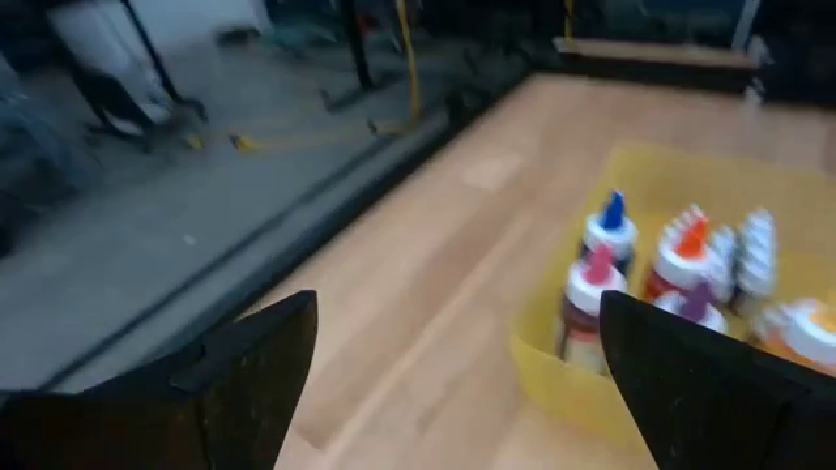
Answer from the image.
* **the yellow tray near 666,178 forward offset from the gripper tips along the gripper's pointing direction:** 29.4 centimetres.
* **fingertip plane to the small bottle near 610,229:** 14.6 centimetres.
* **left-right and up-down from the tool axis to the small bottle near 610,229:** Right: 10.4 centimetres, then down: 2.6 centimetres.
